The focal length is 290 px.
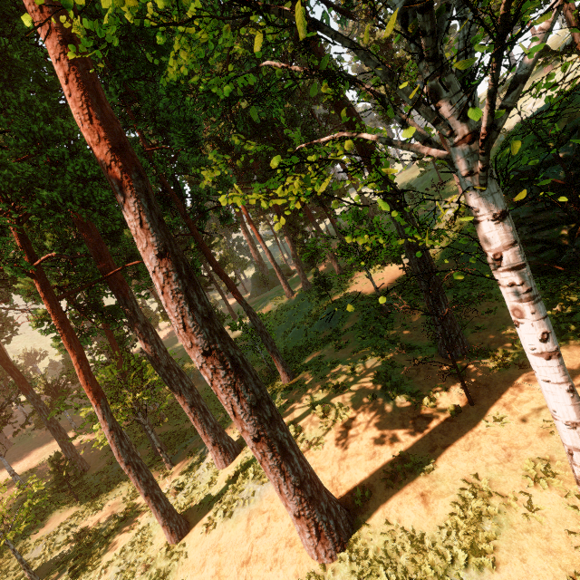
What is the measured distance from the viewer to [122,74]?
9.46 meters

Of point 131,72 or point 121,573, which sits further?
point 121,573

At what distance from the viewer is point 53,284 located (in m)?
12.5

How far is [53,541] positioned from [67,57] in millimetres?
22531

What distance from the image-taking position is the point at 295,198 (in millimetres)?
6461

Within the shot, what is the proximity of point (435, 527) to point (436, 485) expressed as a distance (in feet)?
3.76

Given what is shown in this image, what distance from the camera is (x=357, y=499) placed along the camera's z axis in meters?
8.74

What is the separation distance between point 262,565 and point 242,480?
351 cm

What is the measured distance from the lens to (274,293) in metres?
44.2

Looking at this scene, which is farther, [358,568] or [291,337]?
[291,337]

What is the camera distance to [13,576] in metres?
14.7

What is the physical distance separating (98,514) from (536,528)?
20.9m

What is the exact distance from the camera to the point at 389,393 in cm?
1219

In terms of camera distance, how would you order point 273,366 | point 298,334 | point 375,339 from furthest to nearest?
point 298,334
point 273,366
point 375,339

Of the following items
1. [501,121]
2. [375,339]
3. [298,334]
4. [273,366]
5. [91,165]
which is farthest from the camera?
[298,334]

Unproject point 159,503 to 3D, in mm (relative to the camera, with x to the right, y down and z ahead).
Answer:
(-4992, 8136, 11055)

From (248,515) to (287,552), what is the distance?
2.33 metres

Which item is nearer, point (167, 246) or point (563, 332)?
point (167, 246)

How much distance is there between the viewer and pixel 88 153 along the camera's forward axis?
938cm

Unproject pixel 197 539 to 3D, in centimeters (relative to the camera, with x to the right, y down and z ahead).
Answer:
(-344, 925, 1074)

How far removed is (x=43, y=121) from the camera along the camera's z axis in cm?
849

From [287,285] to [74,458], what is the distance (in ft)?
82.3

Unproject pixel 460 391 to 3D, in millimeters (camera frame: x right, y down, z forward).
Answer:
(6475, 3864, 10992)
